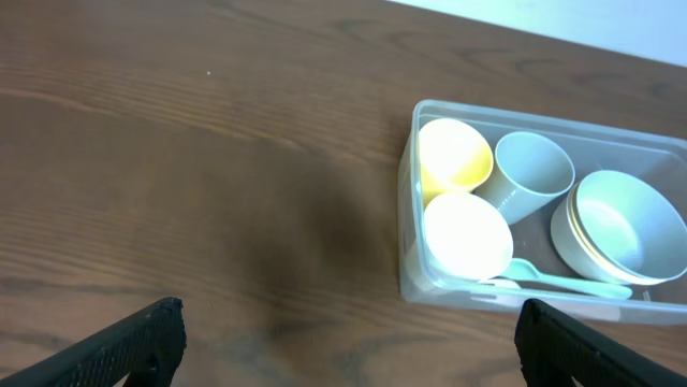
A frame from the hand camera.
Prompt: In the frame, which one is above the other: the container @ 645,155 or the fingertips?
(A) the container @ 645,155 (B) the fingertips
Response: A

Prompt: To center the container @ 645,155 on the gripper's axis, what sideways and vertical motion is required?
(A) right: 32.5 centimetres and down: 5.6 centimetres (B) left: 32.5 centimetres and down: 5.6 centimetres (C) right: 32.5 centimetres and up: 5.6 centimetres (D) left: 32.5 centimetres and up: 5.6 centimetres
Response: A

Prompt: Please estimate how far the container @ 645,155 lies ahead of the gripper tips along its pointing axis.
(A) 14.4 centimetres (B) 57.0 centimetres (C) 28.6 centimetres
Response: C

